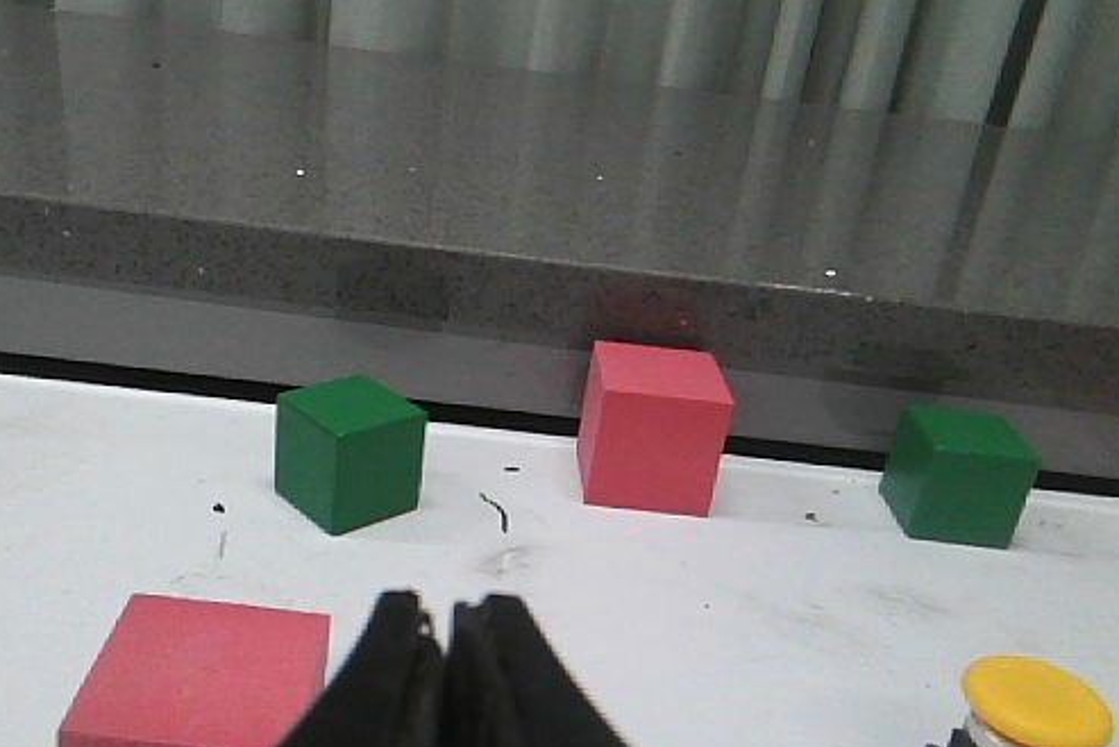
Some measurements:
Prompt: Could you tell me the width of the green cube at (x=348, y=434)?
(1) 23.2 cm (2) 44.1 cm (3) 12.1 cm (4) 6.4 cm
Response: (4)

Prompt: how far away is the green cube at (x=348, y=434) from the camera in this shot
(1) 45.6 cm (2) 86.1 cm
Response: (1)

